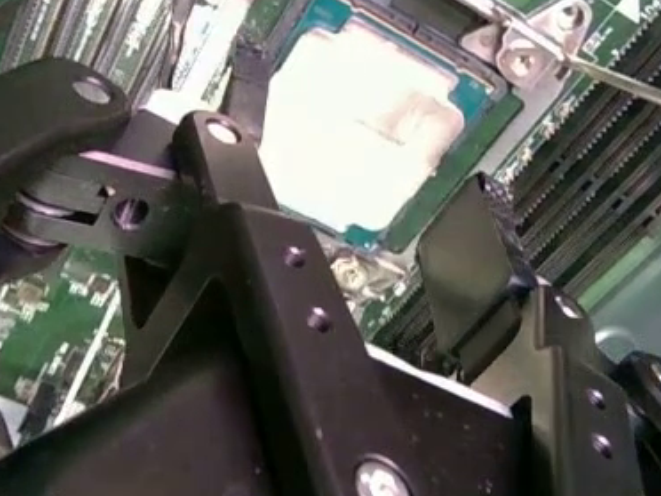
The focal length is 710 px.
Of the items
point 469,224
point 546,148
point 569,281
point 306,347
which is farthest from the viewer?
point 569,281

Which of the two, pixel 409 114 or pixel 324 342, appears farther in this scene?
pixel 409 114

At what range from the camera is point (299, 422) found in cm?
6.7

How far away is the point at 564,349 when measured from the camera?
0.10 meters

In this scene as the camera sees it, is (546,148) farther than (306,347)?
Yes

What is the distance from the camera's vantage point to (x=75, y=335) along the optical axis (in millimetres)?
211

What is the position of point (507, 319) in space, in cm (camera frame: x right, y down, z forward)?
(2.9, 1.1, 11.8)

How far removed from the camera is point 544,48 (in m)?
0.15

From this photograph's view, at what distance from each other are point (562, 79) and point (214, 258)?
10.1cm

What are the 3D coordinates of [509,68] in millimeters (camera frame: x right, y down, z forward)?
(38, -39, 152)

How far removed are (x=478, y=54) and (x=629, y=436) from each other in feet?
0.29

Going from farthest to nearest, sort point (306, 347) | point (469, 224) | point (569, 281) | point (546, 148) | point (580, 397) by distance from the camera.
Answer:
1. point (569, 281)
2. point (546, 148)
3. point (469, 224)
4. point (580, 397)
5. point (306, 347)

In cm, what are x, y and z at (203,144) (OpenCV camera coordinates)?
(-1.9, -1.6, 10.5)

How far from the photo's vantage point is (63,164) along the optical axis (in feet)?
0.32

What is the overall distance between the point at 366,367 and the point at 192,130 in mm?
50

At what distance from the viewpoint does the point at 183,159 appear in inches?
4.25

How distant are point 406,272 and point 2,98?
0.12 metres

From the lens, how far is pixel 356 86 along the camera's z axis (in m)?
0.15

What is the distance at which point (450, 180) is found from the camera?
17.5 centimetres

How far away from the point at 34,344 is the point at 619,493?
0.18 meters

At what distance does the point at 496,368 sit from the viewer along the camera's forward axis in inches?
4.45

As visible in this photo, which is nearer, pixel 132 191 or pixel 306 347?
pixel 306 347

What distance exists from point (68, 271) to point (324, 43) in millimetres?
100
